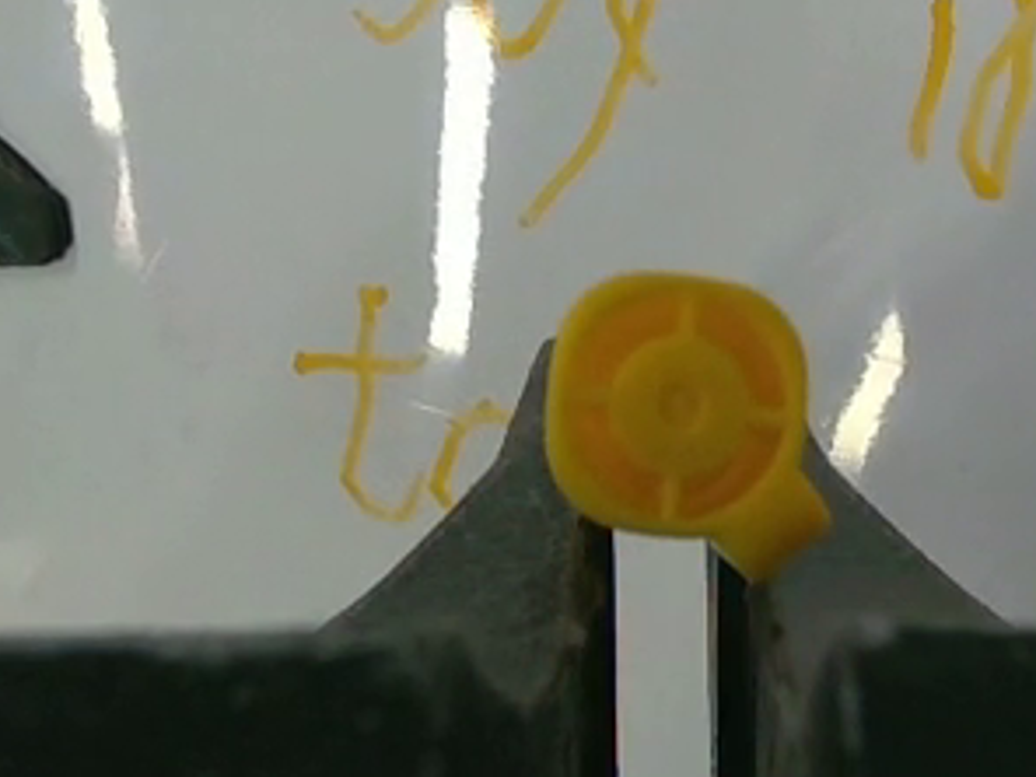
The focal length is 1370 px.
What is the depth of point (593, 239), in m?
0.223
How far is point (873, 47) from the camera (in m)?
0.203
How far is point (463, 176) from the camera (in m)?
0.230
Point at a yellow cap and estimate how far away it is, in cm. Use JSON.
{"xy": [677, 404], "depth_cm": 8.1}
